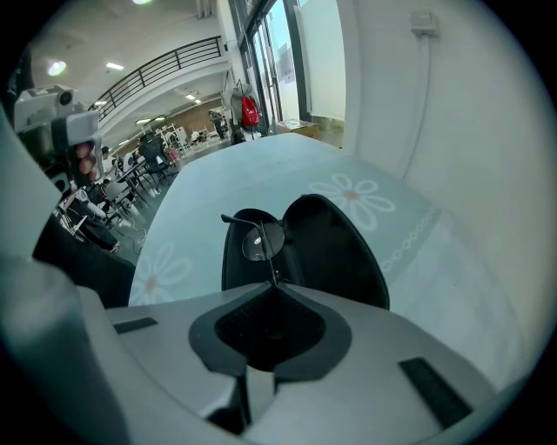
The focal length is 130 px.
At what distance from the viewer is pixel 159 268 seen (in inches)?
6.65

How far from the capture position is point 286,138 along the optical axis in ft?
1.752

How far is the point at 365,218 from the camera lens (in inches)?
6.94

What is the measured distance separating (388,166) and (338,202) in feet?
1.588

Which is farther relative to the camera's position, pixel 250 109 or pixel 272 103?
pixel 250 109

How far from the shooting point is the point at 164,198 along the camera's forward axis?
33.6 cm

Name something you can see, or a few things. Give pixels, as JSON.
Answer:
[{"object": "open black glasses case", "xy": [336, 248]}]

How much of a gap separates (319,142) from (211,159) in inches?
17.35

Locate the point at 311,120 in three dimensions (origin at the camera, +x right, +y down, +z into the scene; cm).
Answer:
(38.8, -110.6, 123.6)

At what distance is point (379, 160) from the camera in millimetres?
471

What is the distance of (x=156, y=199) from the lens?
5.961 ft

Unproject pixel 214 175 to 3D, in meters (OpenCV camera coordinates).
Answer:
(-0.188, -0.135, 0.368)

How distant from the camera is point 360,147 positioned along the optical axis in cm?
53.0

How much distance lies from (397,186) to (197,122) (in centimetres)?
537.2

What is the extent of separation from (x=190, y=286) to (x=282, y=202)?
191 mm

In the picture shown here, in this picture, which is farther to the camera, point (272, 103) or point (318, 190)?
point (272, 103)

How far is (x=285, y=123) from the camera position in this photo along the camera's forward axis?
105.6 cm

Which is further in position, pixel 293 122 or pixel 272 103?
pixel 272 103
